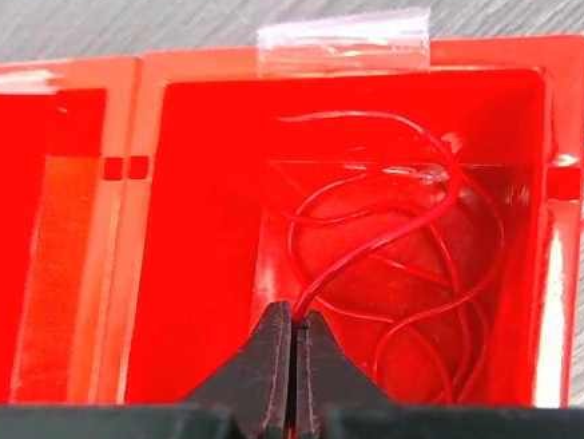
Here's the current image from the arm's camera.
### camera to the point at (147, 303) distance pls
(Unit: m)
0.149 m, roughly.

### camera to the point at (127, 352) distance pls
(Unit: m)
0.143 m, roughly.

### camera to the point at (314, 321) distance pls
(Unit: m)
0.130 m, roughly.

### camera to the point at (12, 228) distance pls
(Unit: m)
0.242 m, roughly.

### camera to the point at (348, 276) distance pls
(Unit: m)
0.201 m, roughly.

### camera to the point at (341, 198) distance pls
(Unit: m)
0.207 m, roughly.

